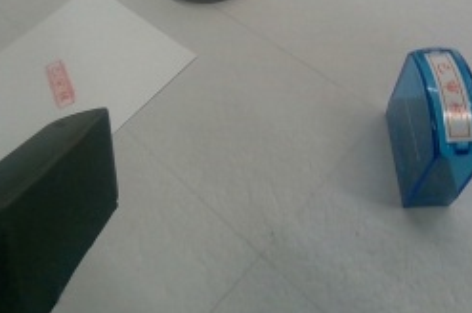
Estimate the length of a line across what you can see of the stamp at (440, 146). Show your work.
True size ≈ 6.6 cm
Edges: (423, 50), (451, 203)
Size in pixels = √((451 - 423)² + (203 - 50)²) = 156 px
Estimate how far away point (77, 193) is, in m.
0.08
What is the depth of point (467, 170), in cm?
15.1
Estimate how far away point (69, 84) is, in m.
0.24
